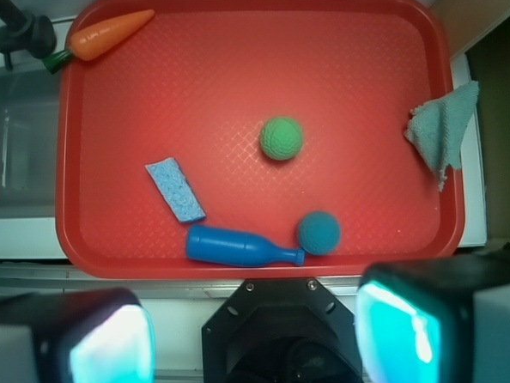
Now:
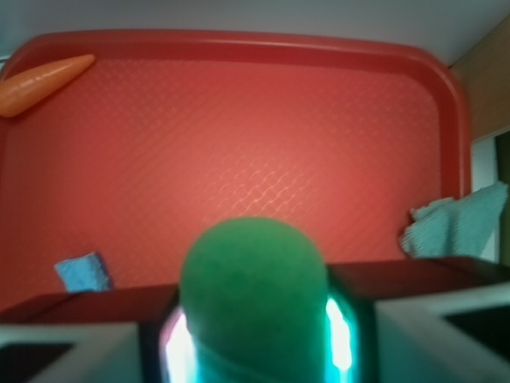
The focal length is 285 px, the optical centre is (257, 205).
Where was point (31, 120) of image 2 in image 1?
[105, 63]
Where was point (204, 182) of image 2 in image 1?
[252, 101]
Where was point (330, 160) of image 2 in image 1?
[347, 78]
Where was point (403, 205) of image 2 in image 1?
[404, 109]
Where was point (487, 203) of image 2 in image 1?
[465, 93]
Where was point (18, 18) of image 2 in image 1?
out of view
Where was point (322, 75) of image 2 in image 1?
[333, 17]
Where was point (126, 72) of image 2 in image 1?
[181, 22]
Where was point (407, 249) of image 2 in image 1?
[411, 138]
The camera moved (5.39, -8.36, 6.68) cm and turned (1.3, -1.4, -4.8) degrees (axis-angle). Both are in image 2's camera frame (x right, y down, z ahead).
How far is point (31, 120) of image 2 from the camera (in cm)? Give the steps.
Same point in image 1: (105, 63)
Lens distortion: too large to triangulate
Depth ~ 23.1 cm
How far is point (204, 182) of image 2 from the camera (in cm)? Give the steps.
Same point in image 1: (252, 101)
Lens distortion: small
Corrected for the turn = (252, 101) rotated by (-1.3, 1.4, 4.8) degrees = (267, 108)
Parallax in y = 108 - 182 = -74 px
Pixels from centre = 108 - 205 = -97 px
Depth = (focal length * move down - pixels from centre * move ahead) / parallax = (285 * (-8.36) - (-97) * 6.68) / (-74) = (-2382.6 - (-647.96)) / (-74) = -1734.64 / (-74) = 23.4 cm
